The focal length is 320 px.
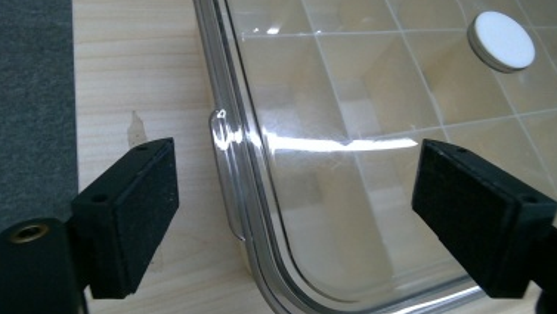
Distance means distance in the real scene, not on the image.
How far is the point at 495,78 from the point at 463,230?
0.522ft

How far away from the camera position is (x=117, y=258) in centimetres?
6.8

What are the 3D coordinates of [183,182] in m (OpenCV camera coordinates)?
(-0.053, 0.014, 0.178)

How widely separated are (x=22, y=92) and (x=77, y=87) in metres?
0.74

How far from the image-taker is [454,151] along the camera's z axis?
9.2 cm

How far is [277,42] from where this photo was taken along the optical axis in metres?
0.17

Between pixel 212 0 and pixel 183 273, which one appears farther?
pixel 183 273

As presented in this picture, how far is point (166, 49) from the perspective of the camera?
0.20 m

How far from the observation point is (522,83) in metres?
0.20

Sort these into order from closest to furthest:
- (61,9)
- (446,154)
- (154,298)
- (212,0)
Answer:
(446,154) → (212,0) → (154,298) → (61,9)

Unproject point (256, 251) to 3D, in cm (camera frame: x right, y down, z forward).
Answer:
(-0.6, 2.7, 9.2)

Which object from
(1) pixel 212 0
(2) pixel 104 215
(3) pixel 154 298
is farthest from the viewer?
(3) pixel 154 298

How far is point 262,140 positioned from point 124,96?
0.12m

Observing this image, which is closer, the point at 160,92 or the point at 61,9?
the point at 160,92

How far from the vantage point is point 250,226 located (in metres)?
0.09

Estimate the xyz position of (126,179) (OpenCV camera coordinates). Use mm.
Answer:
(-35, 5, 74)

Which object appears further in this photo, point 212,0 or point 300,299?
point 212,0

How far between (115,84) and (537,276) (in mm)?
204

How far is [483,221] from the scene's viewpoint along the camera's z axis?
3.04 inches

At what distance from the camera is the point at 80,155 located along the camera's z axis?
6.62 inches

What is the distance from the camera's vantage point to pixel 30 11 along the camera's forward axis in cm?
80.1

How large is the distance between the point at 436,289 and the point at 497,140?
12.6 centimetres

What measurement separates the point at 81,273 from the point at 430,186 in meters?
0.09
